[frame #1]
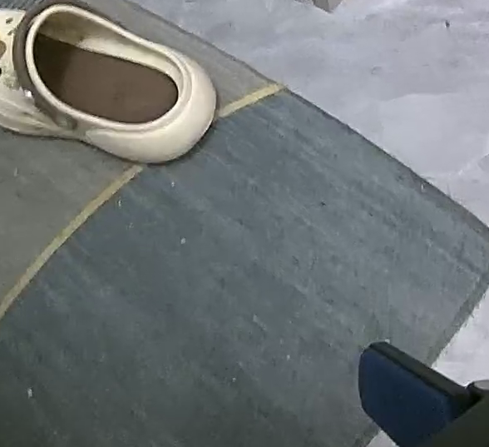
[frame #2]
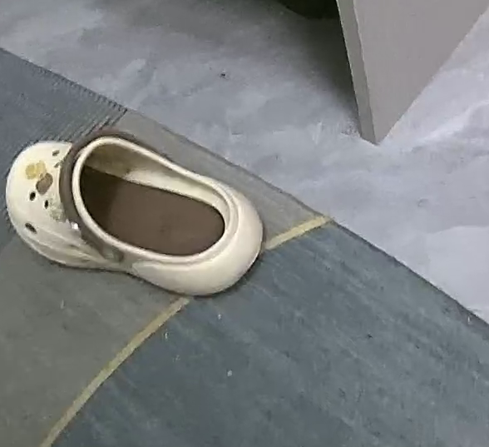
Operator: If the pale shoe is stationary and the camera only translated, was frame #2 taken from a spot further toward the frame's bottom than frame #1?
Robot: No.
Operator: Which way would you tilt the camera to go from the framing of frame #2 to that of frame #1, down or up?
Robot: Down.
